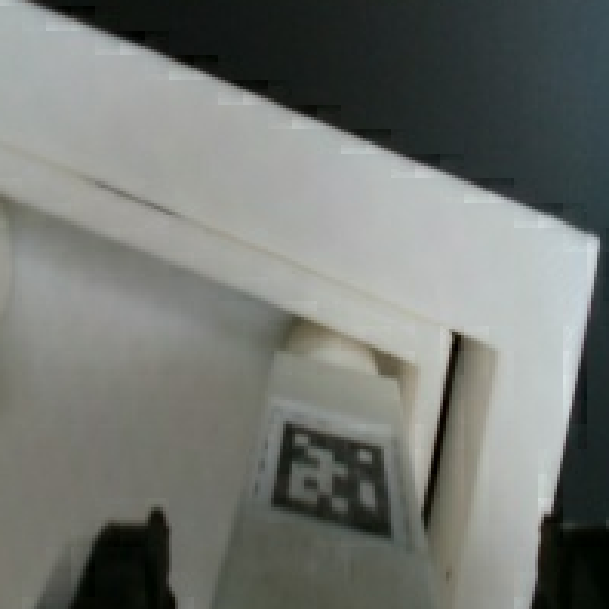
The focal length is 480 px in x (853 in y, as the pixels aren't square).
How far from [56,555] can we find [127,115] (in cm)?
9.1

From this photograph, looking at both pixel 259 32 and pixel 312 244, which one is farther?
pixel 259 32

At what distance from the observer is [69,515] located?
158 millimetres

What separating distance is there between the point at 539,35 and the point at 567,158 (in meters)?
0.022

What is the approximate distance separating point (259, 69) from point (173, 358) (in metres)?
0.056

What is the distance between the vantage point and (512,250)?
0.117 m

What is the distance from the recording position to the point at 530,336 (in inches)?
4.68

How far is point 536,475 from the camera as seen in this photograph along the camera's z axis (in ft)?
0.401

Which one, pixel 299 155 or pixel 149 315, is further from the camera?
pixel 149 315

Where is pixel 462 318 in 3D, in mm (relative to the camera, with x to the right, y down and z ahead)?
(39, 2, 119)

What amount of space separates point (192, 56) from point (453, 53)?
7.6 centimetres

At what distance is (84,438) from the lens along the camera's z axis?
155 mm

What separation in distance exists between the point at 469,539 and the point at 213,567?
0.080 meters

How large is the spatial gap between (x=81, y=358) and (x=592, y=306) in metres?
0.156

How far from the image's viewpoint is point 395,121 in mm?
141

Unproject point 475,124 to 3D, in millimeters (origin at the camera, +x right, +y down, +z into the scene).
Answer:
(50, -30, 141)

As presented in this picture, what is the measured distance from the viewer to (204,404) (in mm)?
152

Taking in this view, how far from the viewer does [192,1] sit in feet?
0.461

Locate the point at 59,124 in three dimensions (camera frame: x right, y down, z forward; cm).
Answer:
(-5.8, -2.4, 11.9)

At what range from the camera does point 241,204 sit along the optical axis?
0.119 metres

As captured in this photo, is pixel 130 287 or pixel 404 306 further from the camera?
pixel 130 287
